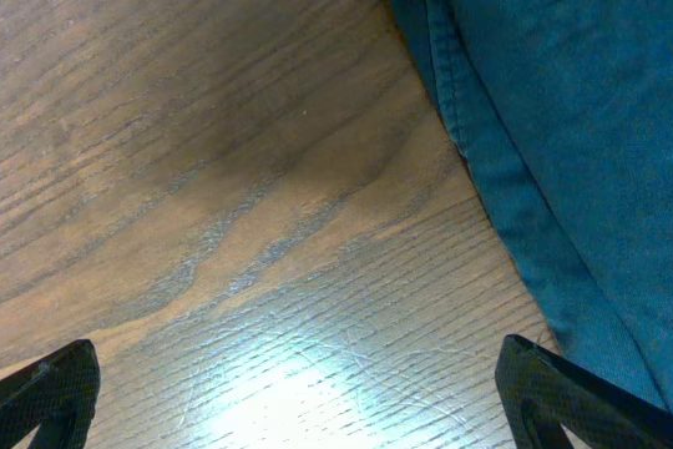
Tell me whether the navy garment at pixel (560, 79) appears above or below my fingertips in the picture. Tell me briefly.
The navy garment at pixel (560, 79) appears above the fingertips in the picture.

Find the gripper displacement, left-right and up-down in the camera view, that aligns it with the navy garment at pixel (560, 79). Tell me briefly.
Jog 101 mm to the right and 57 mm up.

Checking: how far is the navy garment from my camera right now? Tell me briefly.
The navy garment sits about 154 mm away.

